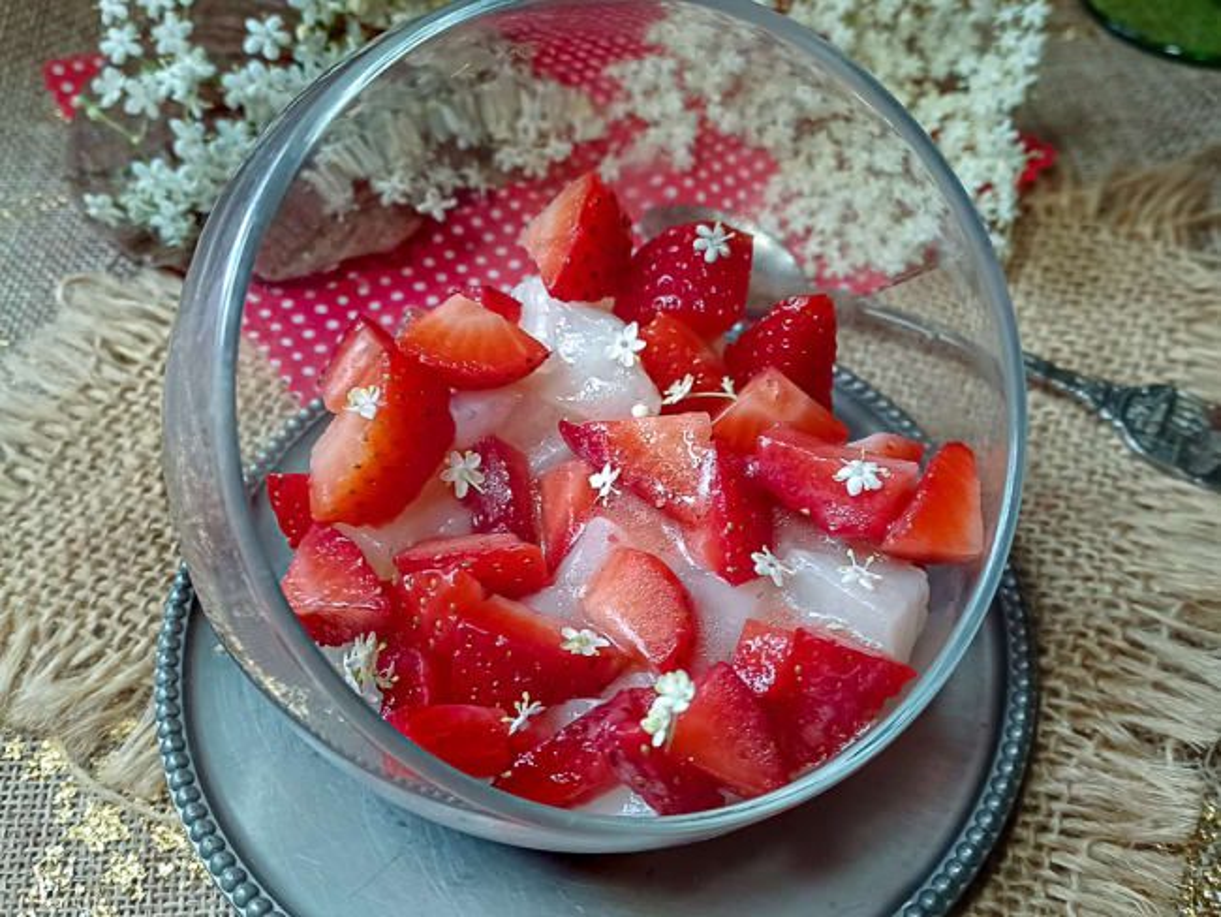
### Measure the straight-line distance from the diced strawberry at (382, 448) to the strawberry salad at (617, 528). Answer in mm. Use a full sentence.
The straight-line distance between the diced strawberry at (382, 448) and the strawberry salad at (617, 528) is 35 millimetres.

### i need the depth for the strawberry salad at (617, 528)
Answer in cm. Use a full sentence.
From the viewpoint of this photo, the strawberry salad at (617, 528) is 28.0 centimetres away.

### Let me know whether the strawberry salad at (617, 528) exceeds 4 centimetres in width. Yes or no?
yes

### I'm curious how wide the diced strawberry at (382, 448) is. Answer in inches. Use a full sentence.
Side to side, the width of the diced strawberry at (382, 448) is about 0.6 inches.

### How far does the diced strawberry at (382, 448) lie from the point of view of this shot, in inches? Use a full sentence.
The z-distance from the camera to the diced strawberry at (382, 448) is 10.8 inches.

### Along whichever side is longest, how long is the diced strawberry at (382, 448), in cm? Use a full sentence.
The span of the diced strawberry at (382, 448) along its longest direction is 2.5 centimetres.

